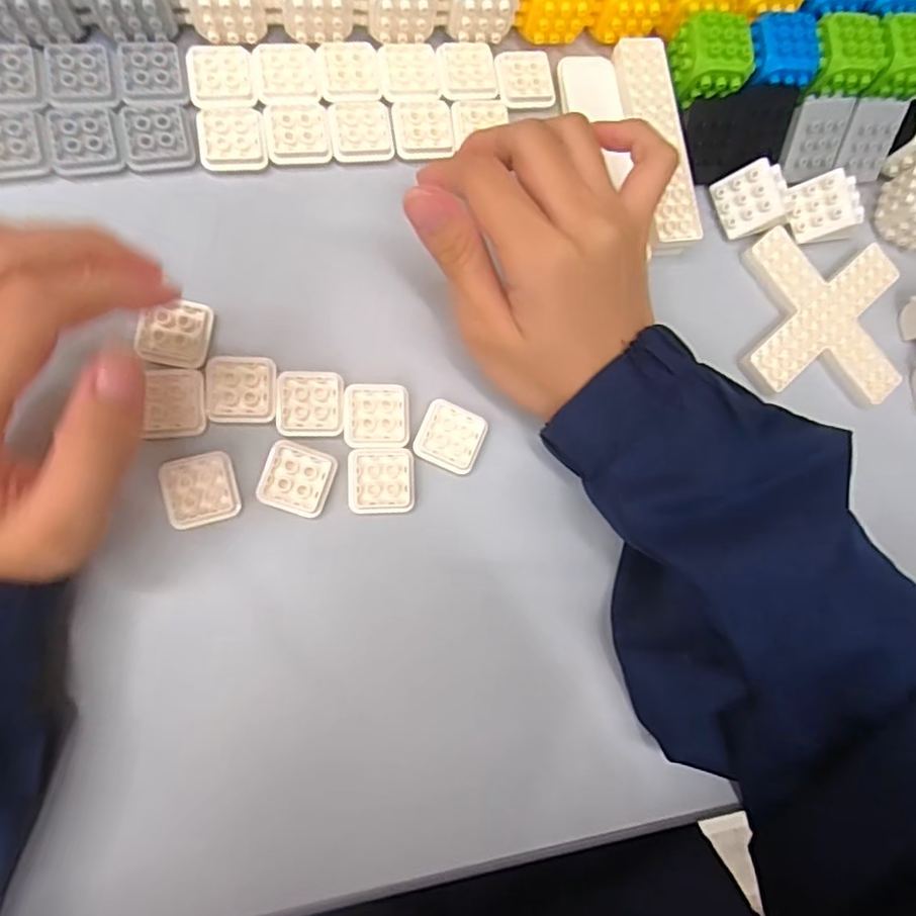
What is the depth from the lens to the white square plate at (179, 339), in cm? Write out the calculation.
Edges: (134, 334), (212, 334)
Actual span parallel to the image plane ≈ 3.2 cm
Span in pixels = 212 − 134 = 78 px
Focal length ≈ 590 px
Distance from the camera = focal length × actual span ÷ span in pixels = 590 × 3.2 ÷ 78 = 24.2 cm
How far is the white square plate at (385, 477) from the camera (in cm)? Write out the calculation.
Edges: (347, 481), (414, 481)
Actual span parallel to the image plane ≈ 2.8 cm
Span in pixels = 414 − 347 = 67 px
Distance from the camera = focal length × actual span ÷ span in pixels = 590 × 2.8 ÷ 67 = 24.7 cm
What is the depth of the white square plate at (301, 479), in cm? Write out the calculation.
Edges: (263, 467), (330, 491)
Actual span parallel to the image plane ≈ 2.9 cm
Span in pixels = √((330 − 263)² + (491 − 467)²) = 71 px
Distance from the camera = focal length × actual span ÷ span in pixels = 590 × 2.9 ÷ 71 = 24.1 cm
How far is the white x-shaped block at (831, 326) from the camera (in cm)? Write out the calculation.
Edges: (778, 225), (778, 393)
Actual span parallel to the image plane ≈ 8.6 cm
Span in pixels = 393 − 225 = 168 px
Distance from the camera = focal length × actual span ÷ span in pixels = 590 × 8.6 ÷ 168 = 30.2 cm
